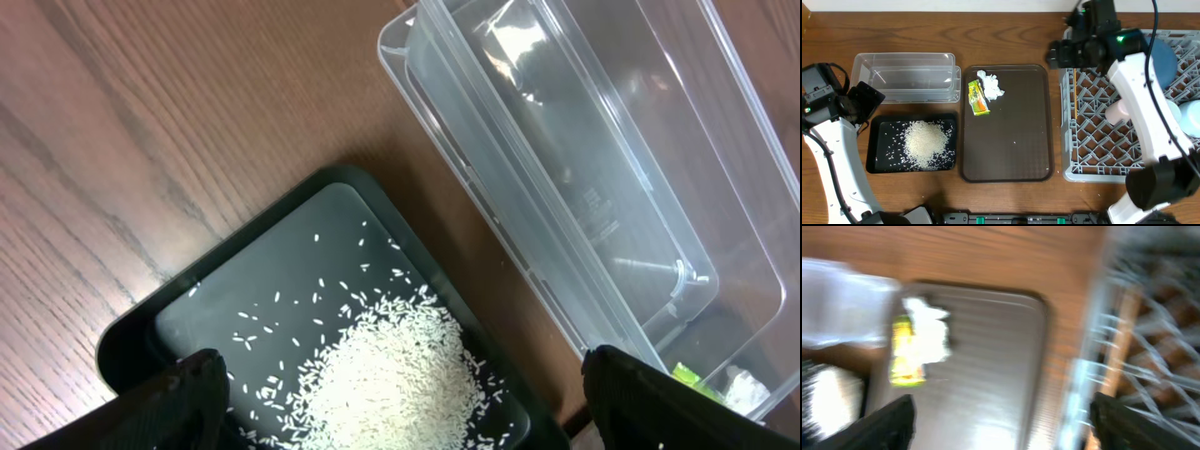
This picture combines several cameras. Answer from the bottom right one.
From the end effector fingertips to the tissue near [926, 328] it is 11 inches.
